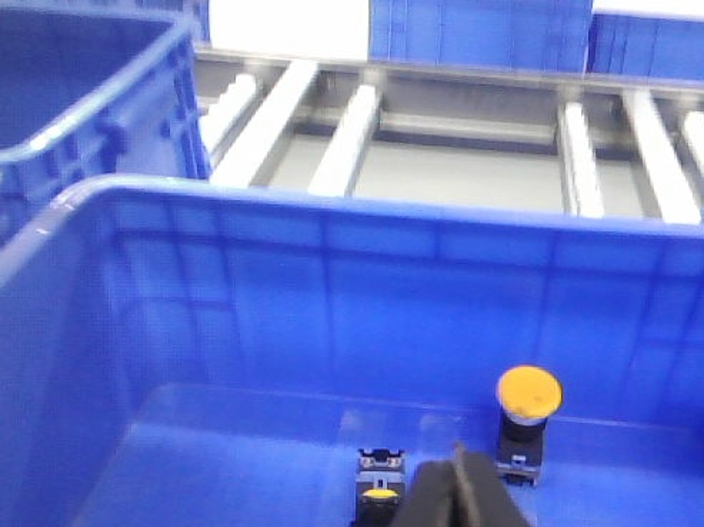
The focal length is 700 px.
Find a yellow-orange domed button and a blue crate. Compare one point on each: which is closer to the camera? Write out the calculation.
Yellow-orange domed button: pixel (529, 392), depth ~ 40.2 cm
Blue crate: pixel (523, 30), depth ~ 109.7 cm
Comparison: 40.2 < 109.7
Closer to the camera: yellow-orange domed button
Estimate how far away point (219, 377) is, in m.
0.489
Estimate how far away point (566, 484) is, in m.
0.444
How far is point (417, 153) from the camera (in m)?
0.975
